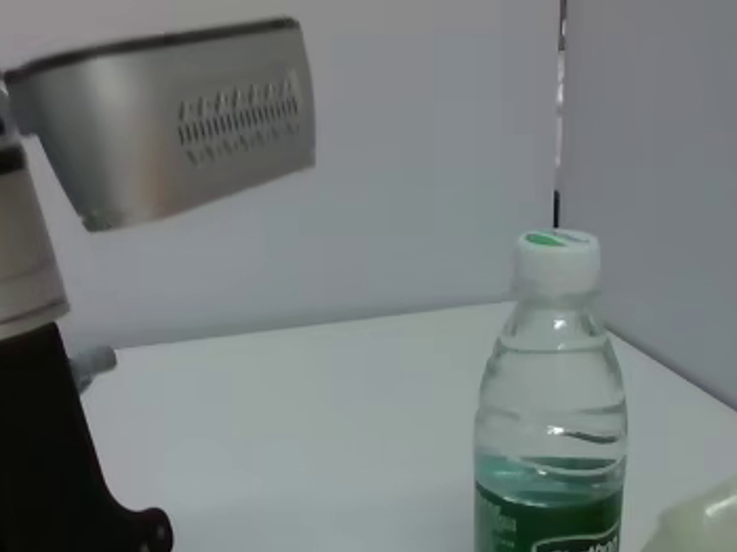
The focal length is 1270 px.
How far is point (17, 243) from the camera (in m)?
0.354
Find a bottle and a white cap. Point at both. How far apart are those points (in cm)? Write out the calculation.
Bottle: pixel (552, 395), depth ≈ 47.2 cm
White cap: pixel (556, 262), depth ≈ 45.5 cm
Gap in the image plane ≈ 4.7 cm
Depth gap = 47.2 - 45.5 = 1.7 cm
Distance = √(gap in the image plane² + depth gap²) = √(4.7² + 1.7²) = 5.0 cm
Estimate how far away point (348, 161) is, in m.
0.890
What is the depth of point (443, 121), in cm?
90.1
